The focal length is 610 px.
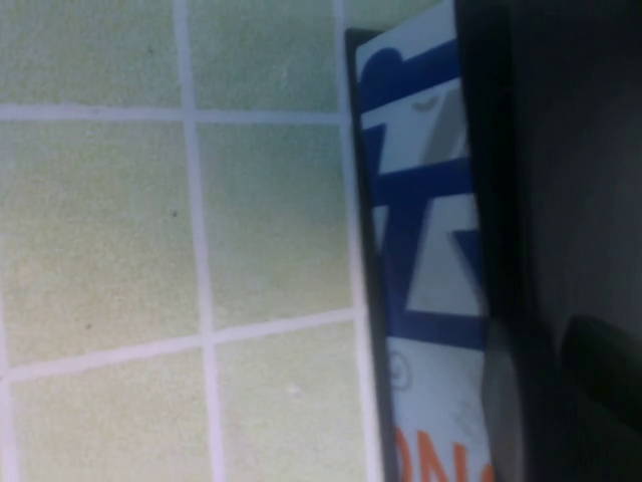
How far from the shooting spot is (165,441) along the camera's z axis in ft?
0.422

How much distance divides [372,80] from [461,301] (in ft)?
0.185

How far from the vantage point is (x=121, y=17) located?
12.3 cm

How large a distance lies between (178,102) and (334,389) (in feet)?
0.248

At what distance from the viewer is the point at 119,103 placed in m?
0.123

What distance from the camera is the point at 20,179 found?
0.374 ft

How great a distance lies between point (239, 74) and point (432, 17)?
43 mm

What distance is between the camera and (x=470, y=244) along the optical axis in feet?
0.401

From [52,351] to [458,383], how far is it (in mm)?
81

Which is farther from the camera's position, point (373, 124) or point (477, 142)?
point (373, 124)

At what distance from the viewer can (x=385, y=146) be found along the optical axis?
14.1 centimetres

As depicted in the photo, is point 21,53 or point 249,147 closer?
point 21,53

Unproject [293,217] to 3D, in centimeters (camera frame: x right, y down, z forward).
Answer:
(-0.6, -0.9, 14.4)

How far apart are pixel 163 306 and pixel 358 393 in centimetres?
5.4

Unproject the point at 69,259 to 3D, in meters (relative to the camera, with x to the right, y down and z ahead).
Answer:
(-0.048, 0.001, 0.118)

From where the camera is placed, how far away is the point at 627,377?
0.097 m

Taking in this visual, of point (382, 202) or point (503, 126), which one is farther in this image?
point (382, 202)

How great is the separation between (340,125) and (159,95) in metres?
0.045

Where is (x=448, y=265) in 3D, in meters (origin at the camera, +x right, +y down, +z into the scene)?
(0.027, 0.002, 0.128)

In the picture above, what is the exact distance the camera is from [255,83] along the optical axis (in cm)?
13.8

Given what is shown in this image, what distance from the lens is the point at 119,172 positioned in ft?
0.404
